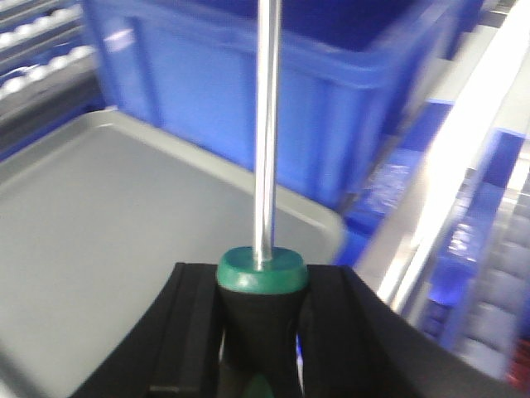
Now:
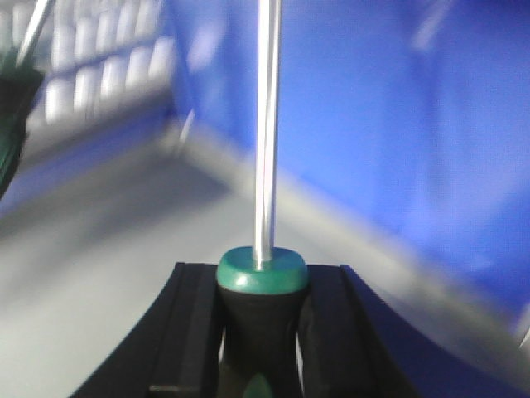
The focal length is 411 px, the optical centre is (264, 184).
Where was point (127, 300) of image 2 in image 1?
[68, 230]
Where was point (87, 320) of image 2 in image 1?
[42, 245]
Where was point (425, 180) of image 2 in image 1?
[242, 130]
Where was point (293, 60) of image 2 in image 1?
[157, 67]
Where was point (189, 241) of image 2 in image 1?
[105, 192]
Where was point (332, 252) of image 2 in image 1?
[200, 184]
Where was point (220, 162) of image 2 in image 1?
[123, 140]
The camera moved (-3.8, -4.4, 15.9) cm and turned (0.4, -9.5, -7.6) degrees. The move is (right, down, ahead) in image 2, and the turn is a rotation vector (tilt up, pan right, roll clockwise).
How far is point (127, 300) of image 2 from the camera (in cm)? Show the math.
In image 1: (68, 230)
Lens distortion: small
Without the rotation = (68, 230) rotated by (-0.4, 9.5, 7.6) degrees = (142, 210)
Shift in y = 210 − 300 = -90 px
Pixels from centre = 210 − 184 = 26 px
Depth = (focal length × move down − pixels from centre × move ahead) ÷ shift = (411 × (-4.4) − 26 × 15.9) ÷ (-90) = (-1808.4 − 413.4) ÷ (-90) = -2221.8 ÷ (-90) = 24.7 cm
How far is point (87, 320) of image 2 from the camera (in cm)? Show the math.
In image 1: (42, 245)
Lens distortion: small
Without the rotation = (42, 245) rotated by (-0.4, 9.5, 7.6) degrees = (118, 220)
Shift in y = 220 − 320 = -100 px
Pixels from centre = 220 − 184 = 36 px
Depth = (focal length × move down − pixels from centre × move ahead) ÷ shift = (411 × (-4.4) − 36 × 15.9) ÷ (-100) = (-1808.4 − 572.4) ÷ (-100) = -2380.8 ÷ (-100) = 23.8 cm
